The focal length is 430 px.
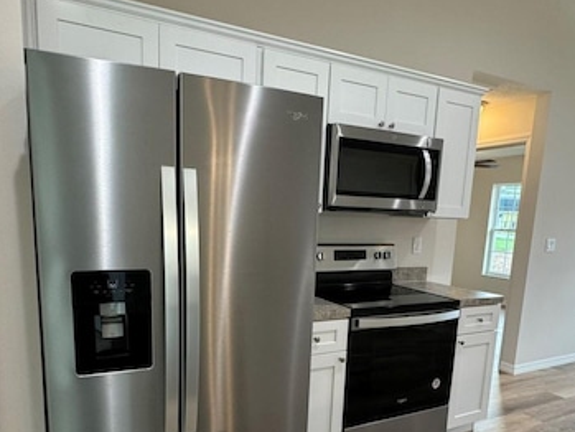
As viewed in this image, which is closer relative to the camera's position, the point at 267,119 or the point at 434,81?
the point at 267,119

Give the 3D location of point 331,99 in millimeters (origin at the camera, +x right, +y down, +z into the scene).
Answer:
(231, -599, 2474)

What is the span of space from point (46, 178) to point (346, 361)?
1589mm

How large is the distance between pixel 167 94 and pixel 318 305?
1201 mm

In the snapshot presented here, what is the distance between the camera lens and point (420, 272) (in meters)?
3.21

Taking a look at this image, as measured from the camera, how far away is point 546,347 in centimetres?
420

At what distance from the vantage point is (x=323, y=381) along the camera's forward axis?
208 cm

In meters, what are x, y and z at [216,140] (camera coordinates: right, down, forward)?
(-0.24, -0.24, 1.49)

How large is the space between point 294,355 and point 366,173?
1199 millimetres

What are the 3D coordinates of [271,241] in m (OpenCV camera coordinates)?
(-0.06, 0.10, 1.60)

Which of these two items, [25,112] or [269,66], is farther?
[269,66]

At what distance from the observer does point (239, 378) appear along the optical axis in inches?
61.1

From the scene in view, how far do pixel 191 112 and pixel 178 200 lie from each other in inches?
11.1

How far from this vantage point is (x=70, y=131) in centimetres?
130

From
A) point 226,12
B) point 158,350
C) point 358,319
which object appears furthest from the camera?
point 226,12

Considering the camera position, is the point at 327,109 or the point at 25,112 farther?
the point at 327,109

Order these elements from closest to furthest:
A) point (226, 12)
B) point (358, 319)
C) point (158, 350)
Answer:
1. point (158, 350)
2. point (358, 319)
3. point (226, 12)

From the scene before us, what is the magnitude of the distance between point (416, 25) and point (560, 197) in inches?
84.9

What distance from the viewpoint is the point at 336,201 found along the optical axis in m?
2.37

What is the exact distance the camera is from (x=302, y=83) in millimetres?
2376

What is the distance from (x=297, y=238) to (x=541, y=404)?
116 inches

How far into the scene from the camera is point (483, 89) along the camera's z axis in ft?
10.1

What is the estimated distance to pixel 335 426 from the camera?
2143 mm
